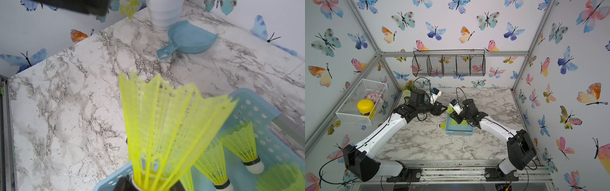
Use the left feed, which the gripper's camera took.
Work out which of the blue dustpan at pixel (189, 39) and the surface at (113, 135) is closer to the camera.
the surface at (113, 135)
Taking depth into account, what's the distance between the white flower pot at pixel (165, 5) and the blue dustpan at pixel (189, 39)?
roughly 117mm
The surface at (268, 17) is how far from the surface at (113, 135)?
roughly 494mm
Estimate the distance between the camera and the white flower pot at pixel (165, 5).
roughly 422mm
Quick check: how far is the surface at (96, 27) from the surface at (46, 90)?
roughly 324mm
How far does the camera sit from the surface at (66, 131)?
roughly 320mm
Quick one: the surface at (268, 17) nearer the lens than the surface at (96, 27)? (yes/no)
yes
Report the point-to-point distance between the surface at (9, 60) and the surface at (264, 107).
roughly 743mm
